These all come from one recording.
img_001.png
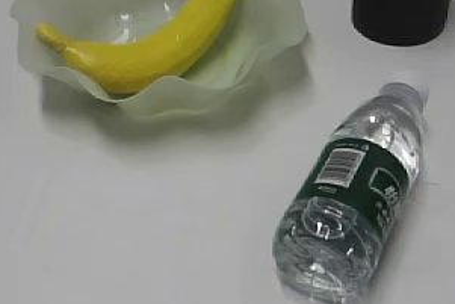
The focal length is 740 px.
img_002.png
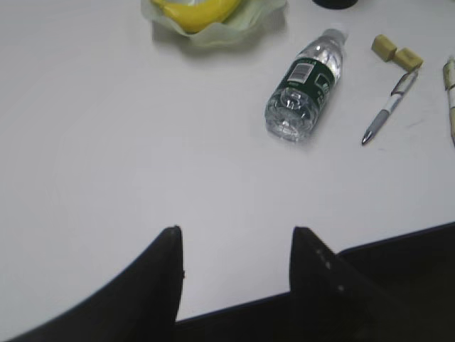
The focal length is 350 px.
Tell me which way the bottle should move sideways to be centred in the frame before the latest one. left
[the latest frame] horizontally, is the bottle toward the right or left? right
